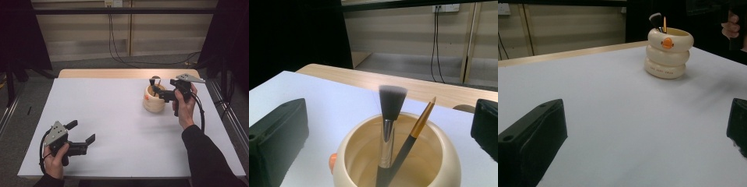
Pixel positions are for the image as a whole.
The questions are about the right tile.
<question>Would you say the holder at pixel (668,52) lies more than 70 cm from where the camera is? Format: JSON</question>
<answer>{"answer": false}</answer>
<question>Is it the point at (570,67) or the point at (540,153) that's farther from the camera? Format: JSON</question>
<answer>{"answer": "point at (570,67)"}</answer>
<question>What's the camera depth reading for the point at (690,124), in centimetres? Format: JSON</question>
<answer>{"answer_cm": 26.3}</answer>
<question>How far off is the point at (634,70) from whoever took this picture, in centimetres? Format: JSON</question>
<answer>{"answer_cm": 41.5}</answer>
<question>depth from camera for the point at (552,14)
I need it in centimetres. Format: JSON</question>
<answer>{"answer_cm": 139.2}</answer>
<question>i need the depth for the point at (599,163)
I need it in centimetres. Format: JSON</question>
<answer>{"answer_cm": 19.4}</answer>
